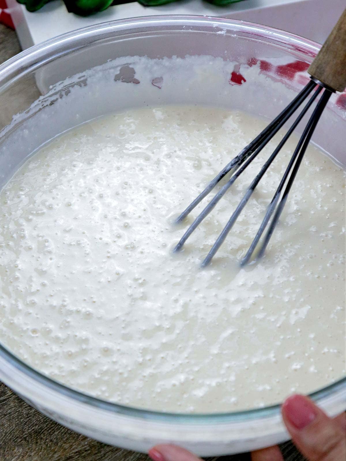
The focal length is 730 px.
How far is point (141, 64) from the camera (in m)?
0.481
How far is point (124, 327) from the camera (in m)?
0.385
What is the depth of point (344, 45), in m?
0.345
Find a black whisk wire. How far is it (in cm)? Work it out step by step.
Location: (249, 158)
Endpoints: (202, 265), (323, 88)
Size in the image = sqrt((323 - 202)^2 + (265 - 88)^2) = 214 px
True size: about 11.5 cm
Depth = focal length * true size / size in the image = 730 * 11.5 / 214 = 39.2 cm
